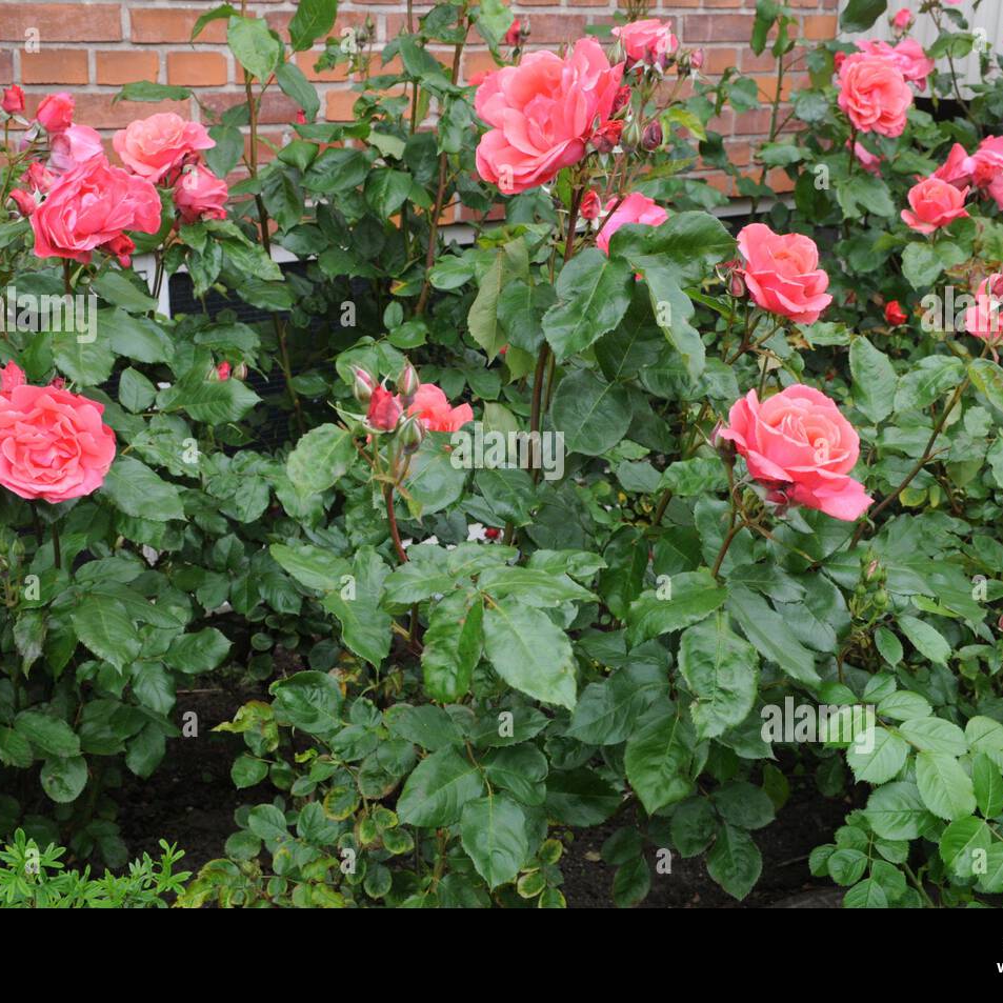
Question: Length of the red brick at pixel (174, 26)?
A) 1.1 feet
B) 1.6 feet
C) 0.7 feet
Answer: C

